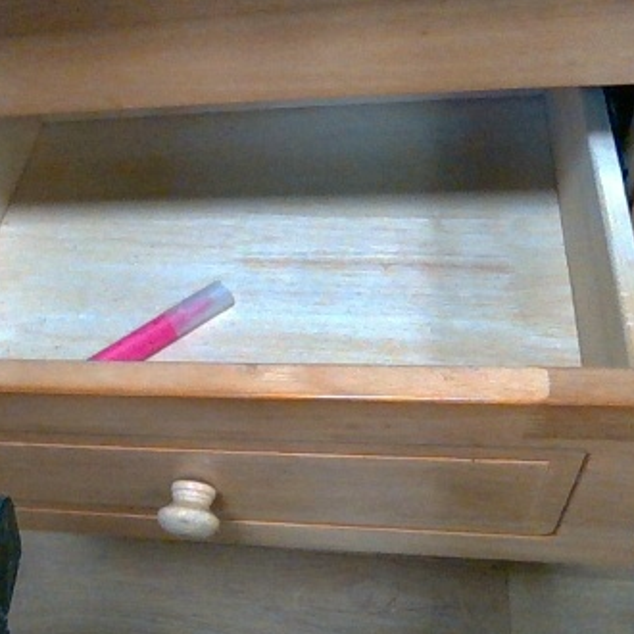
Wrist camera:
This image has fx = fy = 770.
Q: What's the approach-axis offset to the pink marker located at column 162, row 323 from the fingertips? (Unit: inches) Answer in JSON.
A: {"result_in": 10.3}
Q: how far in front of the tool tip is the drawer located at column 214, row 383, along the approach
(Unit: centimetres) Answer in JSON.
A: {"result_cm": 13.1}
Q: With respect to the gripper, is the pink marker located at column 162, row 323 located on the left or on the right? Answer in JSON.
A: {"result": "left"}
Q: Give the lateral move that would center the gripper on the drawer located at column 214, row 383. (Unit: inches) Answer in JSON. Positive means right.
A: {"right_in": -0.8}
